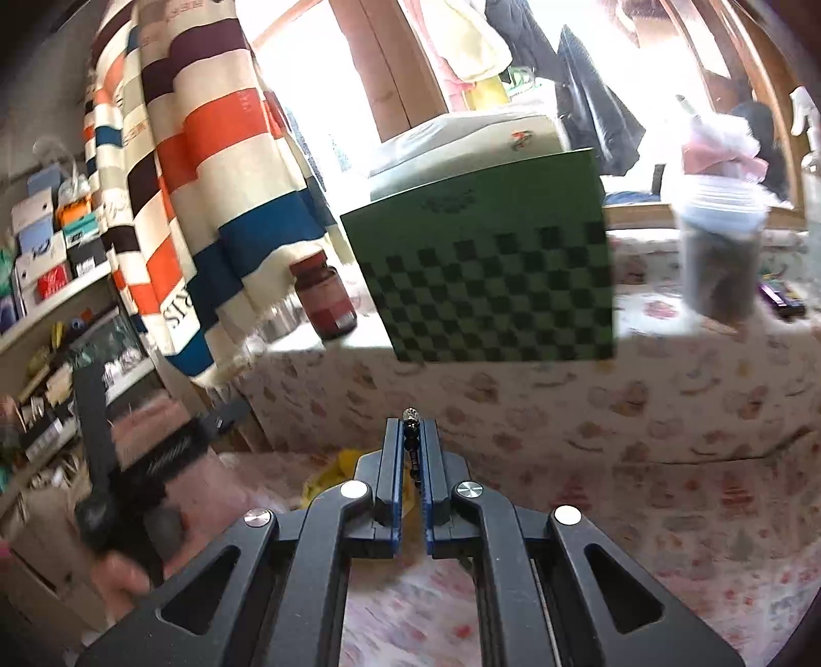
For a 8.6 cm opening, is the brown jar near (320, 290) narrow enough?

yes

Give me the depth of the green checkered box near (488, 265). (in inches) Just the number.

7.2

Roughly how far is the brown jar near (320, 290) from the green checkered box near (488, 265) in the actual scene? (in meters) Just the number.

0.219

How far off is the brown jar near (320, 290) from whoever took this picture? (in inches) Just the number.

13.5

